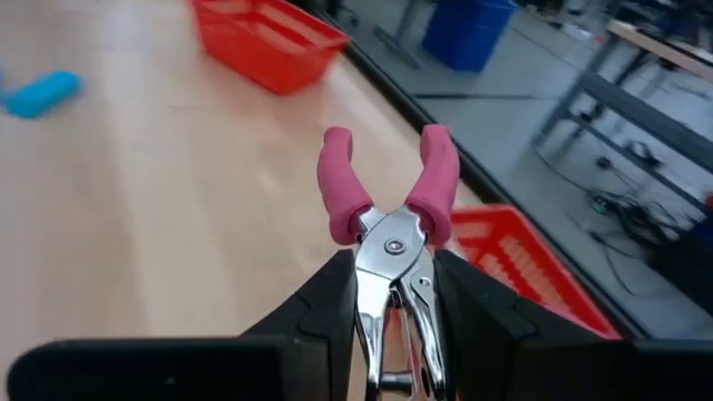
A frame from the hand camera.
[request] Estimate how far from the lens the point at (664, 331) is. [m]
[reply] About 1.534 m.
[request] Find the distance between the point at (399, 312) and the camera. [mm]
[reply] 98 mm or so.
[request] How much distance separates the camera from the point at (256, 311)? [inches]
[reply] 8.5 in from the camera.
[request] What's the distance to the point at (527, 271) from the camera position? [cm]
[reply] Looks like 24.4 cm.
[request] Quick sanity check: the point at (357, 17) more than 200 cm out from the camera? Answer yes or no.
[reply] Yes.
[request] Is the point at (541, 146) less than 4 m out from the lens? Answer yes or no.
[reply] Yes.
